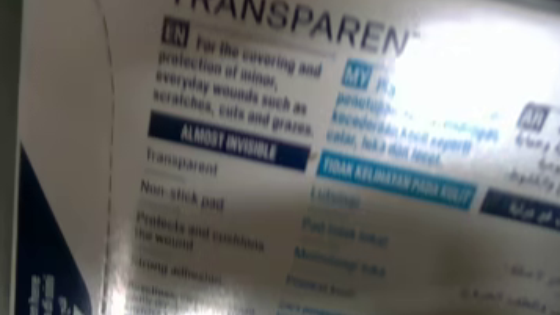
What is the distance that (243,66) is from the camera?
0.219 feet

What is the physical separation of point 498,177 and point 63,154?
0.198 feet

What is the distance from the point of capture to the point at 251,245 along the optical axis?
74 millimetres

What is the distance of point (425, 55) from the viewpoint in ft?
0.215

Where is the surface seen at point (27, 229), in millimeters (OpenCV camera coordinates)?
(-38, 11, 75)

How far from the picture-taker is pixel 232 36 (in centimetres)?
6.6

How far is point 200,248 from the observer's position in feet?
0.245

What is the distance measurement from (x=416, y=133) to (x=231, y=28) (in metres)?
0.028

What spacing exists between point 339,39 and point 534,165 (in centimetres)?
3.1

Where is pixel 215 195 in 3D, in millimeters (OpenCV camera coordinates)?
(-9, 5, 72)

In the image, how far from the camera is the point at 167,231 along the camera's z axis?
0.074 meters

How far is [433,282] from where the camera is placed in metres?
0.075

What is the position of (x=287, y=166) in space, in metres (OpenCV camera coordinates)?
(0.001, 0.001, 0.070)

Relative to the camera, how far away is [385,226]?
0.238 feet

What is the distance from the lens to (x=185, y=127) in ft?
0.228

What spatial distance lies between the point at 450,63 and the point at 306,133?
2.0cm

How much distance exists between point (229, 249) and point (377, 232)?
0.022m
